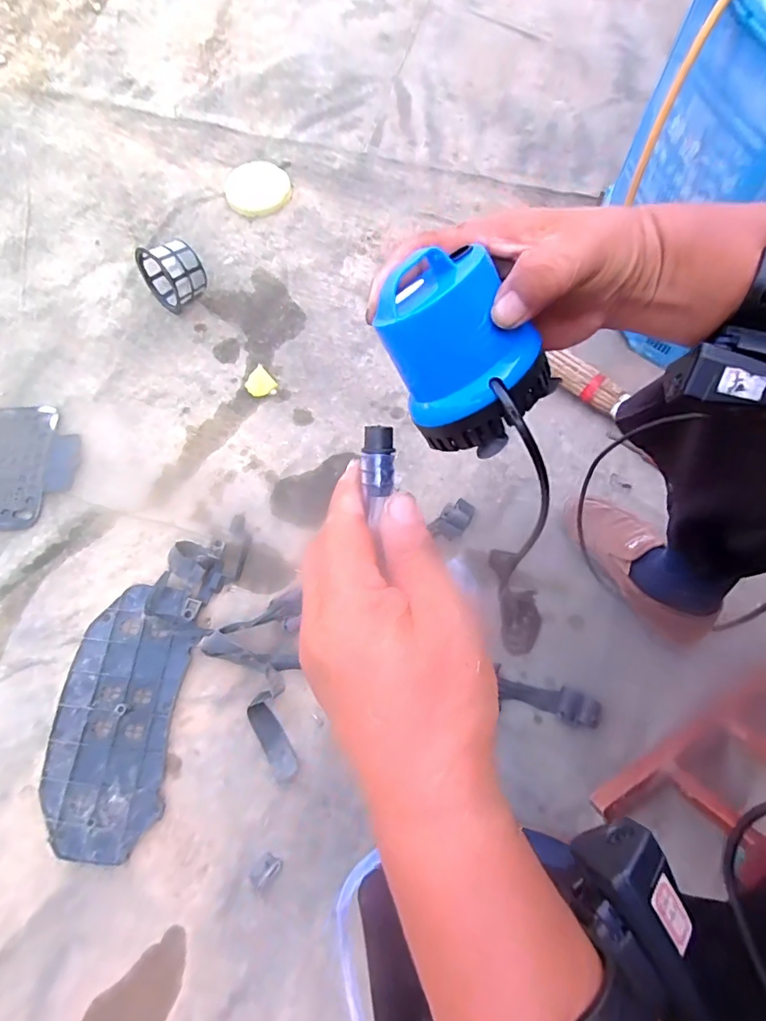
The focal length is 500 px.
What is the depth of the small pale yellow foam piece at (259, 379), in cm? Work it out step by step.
Edges: (253, 369), (275, 394)
Physical size ≈ 5.8 cm
Apparent size = √((275 − 253)² + (394 − 369)²) = 33 px
Depth = focal length × physical size / apparent size = 500 × 5.8 / 33 = 87.9 cm
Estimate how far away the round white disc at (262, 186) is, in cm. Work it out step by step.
Edges: (223, 189), (292, 189)
Physical size ≈ 14.4 cm
Apparent size = 292 − 223 = 69 px
Depth = focal length × physical size / apparent size = 500 × 14.4 / 69 = 104.3 cm
